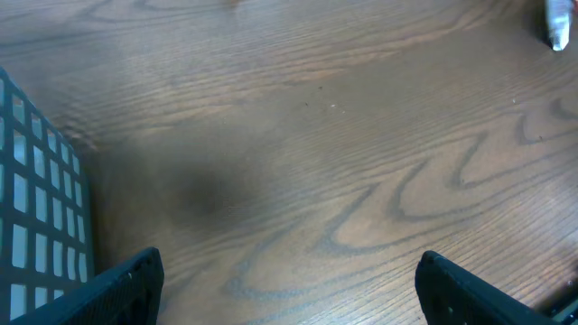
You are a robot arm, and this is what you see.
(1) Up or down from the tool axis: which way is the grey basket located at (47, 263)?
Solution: It's down in the gripper's frame.
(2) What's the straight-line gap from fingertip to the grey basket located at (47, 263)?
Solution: I'd put it at 7.9 inches.
